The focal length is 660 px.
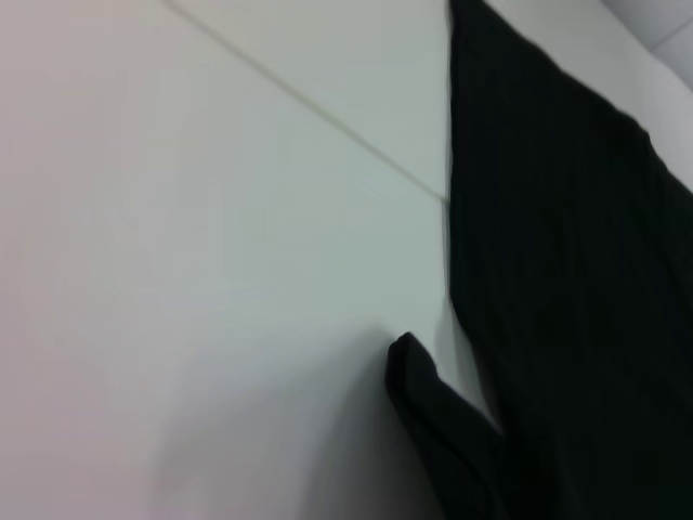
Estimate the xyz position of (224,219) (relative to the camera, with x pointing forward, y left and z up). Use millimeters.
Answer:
(254, 44, 17)

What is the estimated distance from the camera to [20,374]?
18.0cm

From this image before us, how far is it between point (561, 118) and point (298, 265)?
0.343 meters

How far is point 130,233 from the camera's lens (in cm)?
22.3

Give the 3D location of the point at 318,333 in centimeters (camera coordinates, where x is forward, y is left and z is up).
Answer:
(25.9, 0.8, -2.7)

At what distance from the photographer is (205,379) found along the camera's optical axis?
0.710ft

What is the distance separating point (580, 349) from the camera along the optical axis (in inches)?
14.95

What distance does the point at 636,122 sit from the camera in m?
0.601

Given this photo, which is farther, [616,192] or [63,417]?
[616,192]

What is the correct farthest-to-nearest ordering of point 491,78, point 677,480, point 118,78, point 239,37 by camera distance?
point 491,78 → point 677,480 → point 239,37 → point 118,78

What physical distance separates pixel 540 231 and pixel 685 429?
0.507 ft

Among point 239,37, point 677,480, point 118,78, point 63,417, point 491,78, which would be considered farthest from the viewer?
point 491,78

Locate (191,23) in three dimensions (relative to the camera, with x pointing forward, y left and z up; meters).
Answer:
(0.297, 0.066, 0.107)

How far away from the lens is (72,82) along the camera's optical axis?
237 millimetres

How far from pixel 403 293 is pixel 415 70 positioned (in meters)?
0.175

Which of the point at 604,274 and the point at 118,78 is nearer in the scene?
the point at 118,78

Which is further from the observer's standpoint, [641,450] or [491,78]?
[491,78]

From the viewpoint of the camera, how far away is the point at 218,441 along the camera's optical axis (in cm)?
20.9

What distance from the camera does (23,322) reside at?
0.612 feet

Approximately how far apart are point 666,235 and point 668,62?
0.481 metres

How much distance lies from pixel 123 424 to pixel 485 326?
194 mm

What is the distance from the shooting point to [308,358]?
9.84 inches

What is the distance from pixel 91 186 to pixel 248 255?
6.2cm
